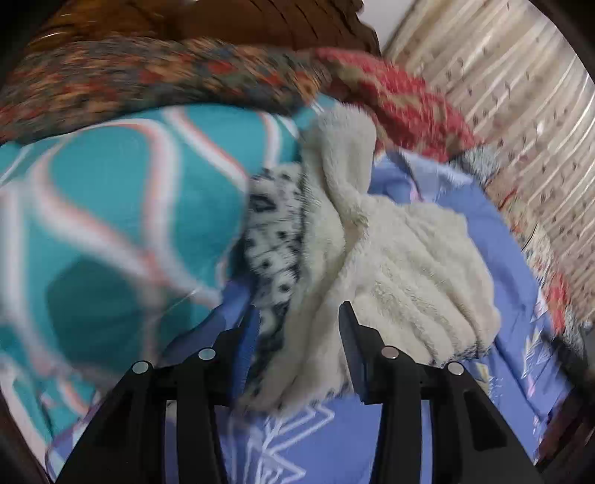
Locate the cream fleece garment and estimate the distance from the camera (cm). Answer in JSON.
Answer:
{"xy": [405, 268], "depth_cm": 24.9}

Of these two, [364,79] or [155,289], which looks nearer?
[155,289]

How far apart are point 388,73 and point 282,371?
58.5cm

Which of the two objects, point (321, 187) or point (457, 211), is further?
point (457, 211)

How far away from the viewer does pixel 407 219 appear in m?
0.305

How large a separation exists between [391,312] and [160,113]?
26.8 centimetres

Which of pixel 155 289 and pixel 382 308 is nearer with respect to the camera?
pixel 155 289

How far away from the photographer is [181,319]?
148 mm

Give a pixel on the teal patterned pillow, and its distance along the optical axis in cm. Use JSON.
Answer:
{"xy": [112, 209], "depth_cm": 9.0}

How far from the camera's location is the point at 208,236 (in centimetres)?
14.8

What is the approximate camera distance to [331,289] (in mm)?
161

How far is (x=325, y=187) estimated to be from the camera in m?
0.180

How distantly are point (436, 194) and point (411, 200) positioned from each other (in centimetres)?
7.8

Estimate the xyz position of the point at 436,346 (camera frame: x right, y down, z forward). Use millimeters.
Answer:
(157, 106, 210)

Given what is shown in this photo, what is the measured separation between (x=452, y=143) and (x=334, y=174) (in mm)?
470

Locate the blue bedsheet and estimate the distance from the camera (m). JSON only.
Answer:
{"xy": [483, 223], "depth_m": 0.390}

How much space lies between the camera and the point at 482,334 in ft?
0.803

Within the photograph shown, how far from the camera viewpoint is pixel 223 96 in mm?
154

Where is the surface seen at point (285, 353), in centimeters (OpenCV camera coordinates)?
(-0.8, 6.8, 14.7)

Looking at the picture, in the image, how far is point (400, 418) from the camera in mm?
47
